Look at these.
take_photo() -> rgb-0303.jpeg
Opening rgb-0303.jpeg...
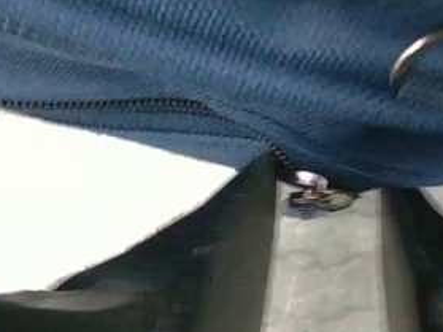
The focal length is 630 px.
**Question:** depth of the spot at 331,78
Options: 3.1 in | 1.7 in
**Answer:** 3.1 in

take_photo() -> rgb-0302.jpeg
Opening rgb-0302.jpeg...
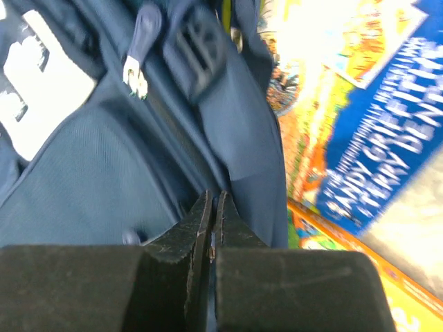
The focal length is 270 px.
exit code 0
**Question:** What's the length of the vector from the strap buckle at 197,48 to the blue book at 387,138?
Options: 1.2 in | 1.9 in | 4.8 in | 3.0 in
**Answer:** 4.8 in

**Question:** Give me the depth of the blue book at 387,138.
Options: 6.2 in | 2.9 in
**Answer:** 6.2 in

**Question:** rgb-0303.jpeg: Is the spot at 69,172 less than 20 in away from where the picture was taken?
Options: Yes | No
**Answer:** Yes

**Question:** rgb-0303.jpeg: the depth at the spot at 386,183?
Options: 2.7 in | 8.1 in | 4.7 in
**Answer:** 4.7 in

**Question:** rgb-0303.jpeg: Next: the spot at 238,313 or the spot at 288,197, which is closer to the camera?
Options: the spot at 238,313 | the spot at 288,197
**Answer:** the spot at 238,313

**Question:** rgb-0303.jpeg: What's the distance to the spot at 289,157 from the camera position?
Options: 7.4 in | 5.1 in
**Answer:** 5.1 in

